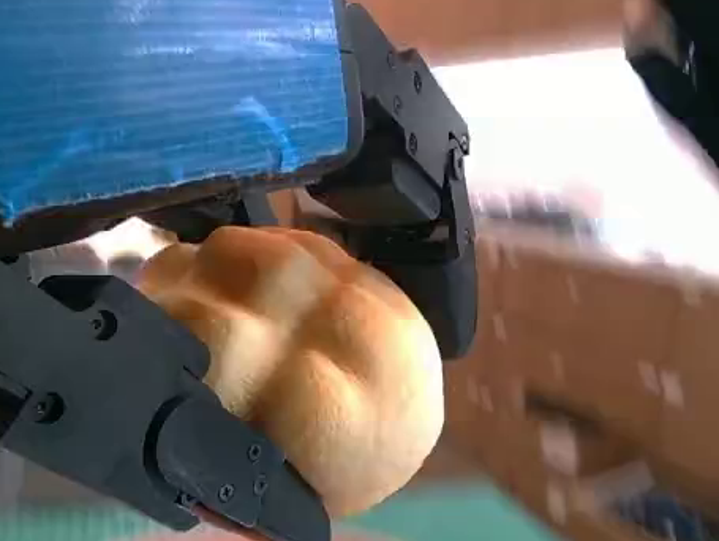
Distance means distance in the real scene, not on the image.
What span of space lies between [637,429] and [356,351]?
1.940 meters

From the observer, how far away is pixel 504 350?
224.4cm

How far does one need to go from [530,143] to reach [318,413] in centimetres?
251.0

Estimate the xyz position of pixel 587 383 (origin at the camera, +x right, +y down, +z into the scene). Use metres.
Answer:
(0.718, 0.357, 1.975)

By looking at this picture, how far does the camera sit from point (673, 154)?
6.709 feet

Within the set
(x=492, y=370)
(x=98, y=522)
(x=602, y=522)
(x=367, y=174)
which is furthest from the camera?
(x=492, y=370)

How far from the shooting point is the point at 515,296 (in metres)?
2.234

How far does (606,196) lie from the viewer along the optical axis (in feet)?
7.310

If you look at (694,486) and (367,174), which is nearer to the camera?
(367,174)

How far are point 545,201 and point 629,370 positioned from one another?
2.602ft

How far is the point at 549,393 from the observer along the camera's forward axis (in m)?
2.082

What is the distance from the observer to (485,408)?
229.2 cm

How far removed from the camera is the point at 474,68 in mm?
2679

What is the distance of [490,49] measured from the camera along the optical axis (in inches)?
94.94

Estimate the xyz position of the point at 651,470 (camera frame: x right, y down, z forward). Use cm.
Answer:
(83.3, 57.1, 178.1)

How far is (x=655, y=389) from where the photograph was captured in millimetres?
1803

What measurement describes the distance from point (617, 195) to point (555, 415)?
819 millimetres

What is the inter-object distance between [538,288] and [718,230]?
571 mm

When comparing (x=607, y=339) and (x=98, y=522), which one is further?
(x=607, y=339)

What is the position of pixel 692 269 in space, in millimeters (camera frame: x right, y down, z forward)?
(932, -2, 1755)

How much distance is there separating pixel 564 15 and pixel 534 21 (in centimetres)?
12.7

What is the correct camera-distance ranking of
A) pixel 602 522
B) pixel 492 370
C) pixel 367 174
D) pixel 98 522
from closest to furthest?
1. pixel 367 174
2. pixel 98 522
3. pixel 602 522
4. pixel 492 370

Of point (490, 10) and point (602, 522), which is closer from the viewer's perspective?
point (602, 522)
